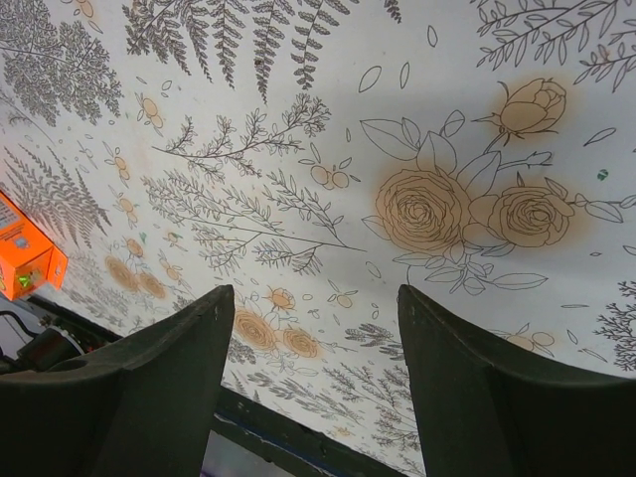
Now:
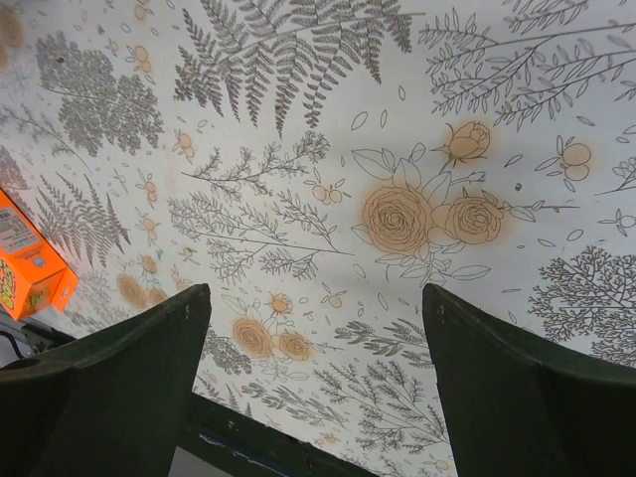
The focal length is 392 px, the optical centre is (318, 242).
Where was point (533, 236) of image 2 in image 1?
[616, 241]
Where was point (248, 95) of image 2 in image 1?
[219, 46]
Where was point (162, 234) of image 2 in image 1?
[142, 216]
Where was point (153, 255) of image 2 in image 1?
[137, 239]
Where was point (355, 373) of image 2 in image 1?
[370, 375]
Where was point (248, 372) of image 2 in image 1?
[253, 362]
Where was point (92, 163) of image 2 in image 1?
[53, 134]
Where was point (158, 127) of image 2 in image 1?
[116, 90]
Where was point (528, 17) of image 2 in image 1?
out of view
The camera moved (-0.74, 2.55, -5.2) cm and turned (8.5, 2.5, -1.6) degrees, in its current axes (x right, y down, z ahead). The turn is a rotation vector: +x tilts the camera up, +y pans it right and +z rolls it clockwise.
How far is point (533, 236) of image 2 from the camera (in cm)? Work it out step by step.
Same point in image 1: (616, 241)
Lens distortion: small
Without the rotation = (616, 241) rotated by (-8.5, -2.5, 1.6) degrees = (592, 307)
Disparity in y = 307 - 236 = 71 px
Pixels from centre = 307 - 242 = 65 px
Depth = (focal length * move down - pixels from centre * move ahead) / disparity = (392 * 2.55 - 65 * (-5.2)) / 71 = (999.6 - (-338)) / 71 = 1337.6 / 71 = 18.8 cm
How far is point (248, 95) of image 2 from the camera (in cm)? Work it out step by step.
Same point in image 1: (219, 46)
Lens distortion: small
Without the rotation = (219, 46) rotated by (-8.5, -2.5, 1.6) degrees = (212, 110)
Disparity in x = 212 - 248 = -36 px
Pixels from centre = 212 - 318 = -106 px
Depth = (focal length * move right - pixels from centre * move ahead) / disparity = (392 * (-0.74) - (-106) * (-5.2)) / (-36) = (-290.08 - 551.2) / (-36) = -841.28 / (-36) = 23.4 cm
